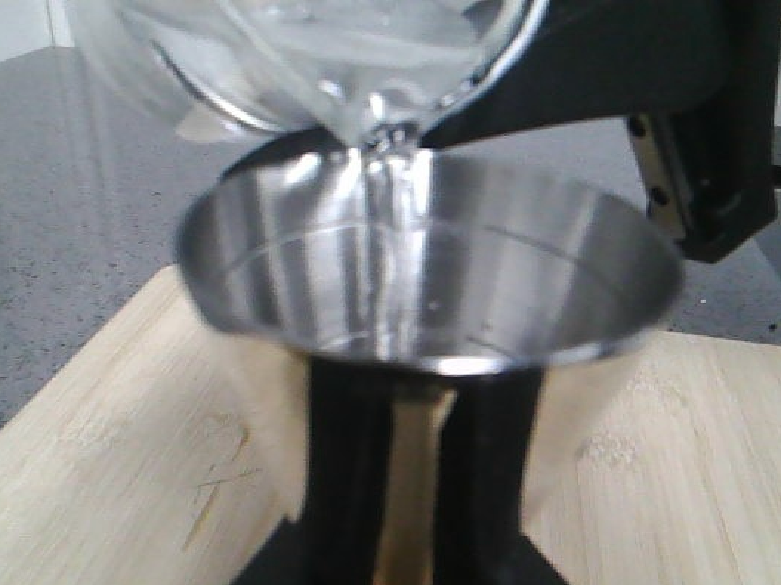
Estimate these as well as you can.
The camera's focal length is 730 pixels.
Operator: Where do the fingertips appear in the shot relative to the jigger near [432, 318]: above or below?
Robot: Below.
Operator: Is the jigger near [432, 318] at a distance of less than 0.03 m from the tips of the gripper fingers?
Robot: No.
